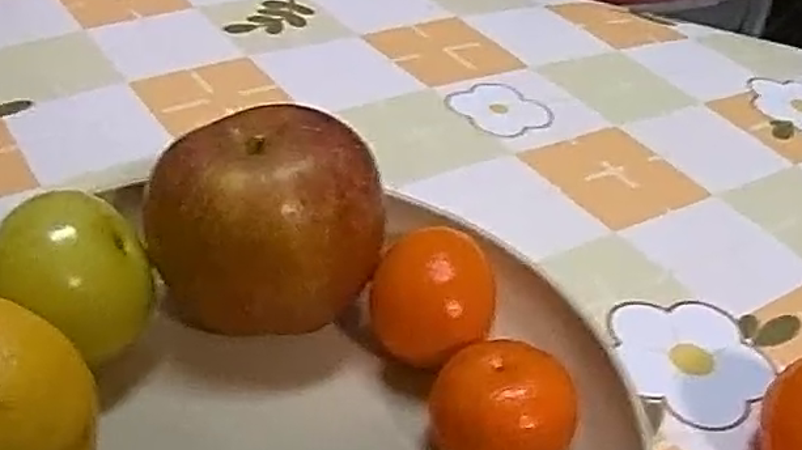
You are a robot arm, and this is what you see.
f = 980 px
With a horizontal ruler's zero at the left edge of the photo, which has the smaller reading, the green apple seen at (x=63, y=254) or the red apple seen at (x=259, y=212)? The green apple
To protect a centred gripper from the red apple seen at (x=259, y=212), on which side should a bumper pad go, left or right? Left
